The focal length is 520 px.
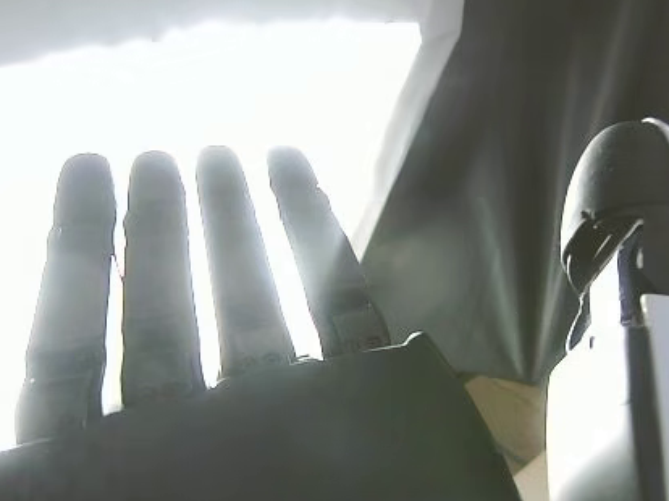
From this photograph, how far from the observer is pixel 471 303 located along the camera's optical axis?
2.533 ft

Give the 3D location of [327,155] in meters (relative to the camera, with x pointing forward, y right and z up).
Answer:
(0.565, -0.007, 0.100)

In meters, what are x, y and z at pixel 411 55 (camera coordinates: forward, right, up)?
(0.536, 0.078, 0.196)

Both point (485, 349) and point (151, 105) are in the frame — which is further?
point (485, 349)

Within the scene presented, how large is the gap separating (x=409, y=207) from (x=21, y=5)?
1.649 feet

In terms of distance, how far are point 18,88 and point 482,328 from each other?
662 millimetres

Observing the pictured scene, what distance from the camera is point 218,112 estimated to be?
0.45 meters

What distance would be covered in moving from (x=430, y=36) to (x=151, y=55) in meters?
0.28

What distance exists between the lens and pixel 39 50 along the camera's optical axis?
34.3cm

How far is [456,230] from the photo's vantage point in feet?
2.35

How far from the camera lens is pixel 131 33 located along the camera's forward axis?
0.37 meters

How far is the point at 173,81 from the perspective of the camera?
0.41m

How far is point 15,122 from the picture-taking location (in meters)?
0.36

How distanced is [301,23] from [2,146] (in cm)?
24.2

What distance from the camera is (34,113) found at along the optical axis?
364mm

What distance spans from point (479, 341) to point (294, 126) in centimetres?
47.9

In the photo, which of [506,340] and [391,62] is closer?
[391,62]

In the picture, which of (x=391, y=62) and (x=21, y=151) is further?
(x=391, y=62)

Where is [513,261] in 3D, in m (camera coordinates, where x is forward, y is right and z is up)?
(0.712, 0.250, -0.015)

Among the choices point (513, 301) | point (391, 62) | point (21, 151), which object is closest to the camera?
point (21, 151)

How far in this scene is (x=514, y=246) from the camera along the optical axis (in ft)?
2.30

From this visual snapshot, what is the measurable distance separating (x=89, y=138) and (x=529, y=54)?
0.45 m

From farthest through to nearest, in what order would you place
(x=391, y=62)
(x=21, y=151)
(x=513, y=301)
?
1. (x=513, y=301)
2. (x=391, y=62)
3. (x=21, y=151)
